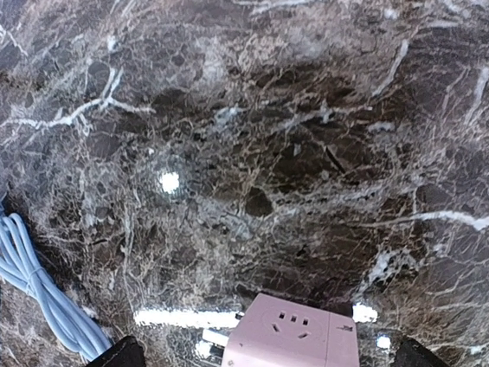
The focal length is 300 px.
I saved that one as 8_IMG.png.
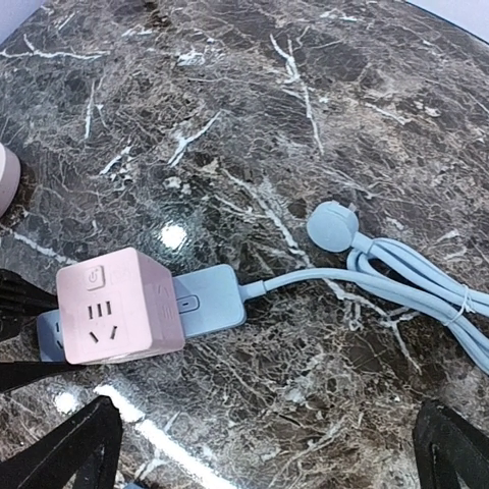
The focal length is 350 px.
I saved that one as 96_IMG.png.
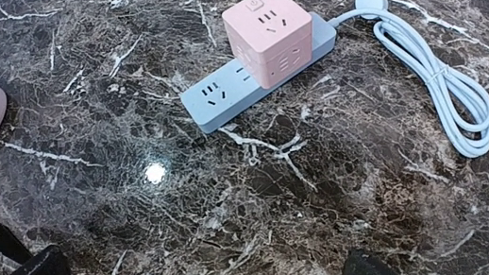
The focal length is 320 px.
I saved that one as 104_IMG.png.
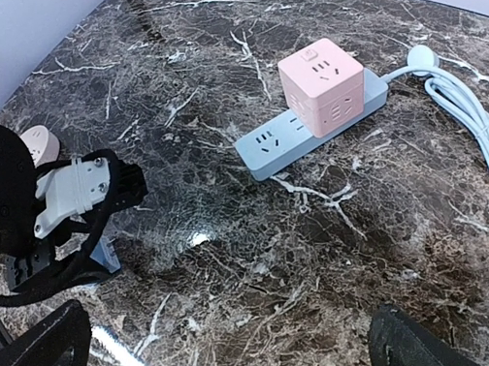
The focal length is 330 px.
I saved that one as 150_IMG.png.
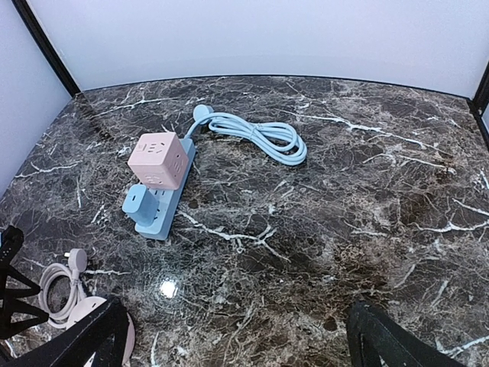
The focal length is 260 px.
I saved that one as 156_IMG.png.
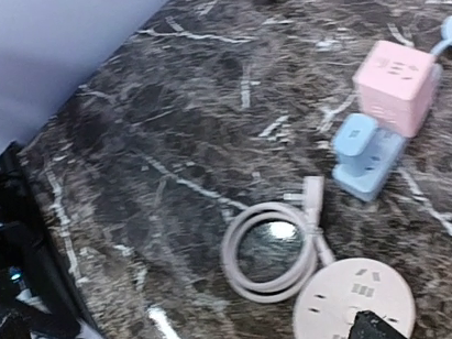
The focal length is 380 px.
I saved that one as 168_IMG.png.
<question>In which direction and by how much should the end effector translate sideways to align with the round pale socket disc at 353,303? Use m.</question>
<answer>In the left-right direction, the round pale socket disc at 353,303 is displaced from the claw by 0.133 m to the right.</answer>
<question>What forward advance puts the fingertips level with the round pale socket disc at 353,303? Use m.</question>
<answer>In the gripper's forward direction, the gap from the tips to the round pale socket disc at 353,303 measures 0.127 m.</answer>
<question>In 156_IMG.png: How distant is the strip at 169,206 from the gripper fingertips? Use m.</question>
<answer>The strip at 169,206 is located 0.287 m from the end effector's fingertips.</answer>
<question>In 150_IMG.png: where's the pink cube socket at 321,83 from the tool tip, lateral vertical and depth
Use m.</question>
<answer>Getting the fingertips onto the pink cube socket at 321,83 requires moving 0.076 m to the right, 0.027 m up and 0.208 m forward.</answer>
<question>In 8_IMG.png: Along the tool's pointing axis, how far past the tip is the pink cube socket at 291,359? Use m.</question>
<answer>The pink cube socket at 291,359 lies ahead of the gripper tips, along the gripper axis, by 0.011 m.</answer>
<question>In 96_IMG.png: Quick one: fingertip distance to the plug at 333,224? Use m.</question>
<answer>Distance from the claw tips to the plug at 333,224 is estimated at 0.182 m.</answer>
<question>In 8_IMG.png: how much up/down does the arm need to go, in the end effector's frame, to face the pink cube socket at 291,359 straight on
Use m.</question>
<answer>In the end effector frame, the vertical misalignment between the approach axis and the pink cube socket at 291,359 is 0.016 m down.</answer>
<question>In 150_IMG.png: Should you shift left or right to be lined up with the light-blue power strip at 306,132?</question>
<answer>Relative to my fingers, the light-blue power strip at 306,132 is on my right.</answer>
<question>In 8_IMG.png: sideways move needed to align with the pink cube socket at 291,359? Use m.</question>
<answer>The left/right displacement of the pink cube socket at 291,359 relative to the tool tip is 0.009 m to the right.</answer>
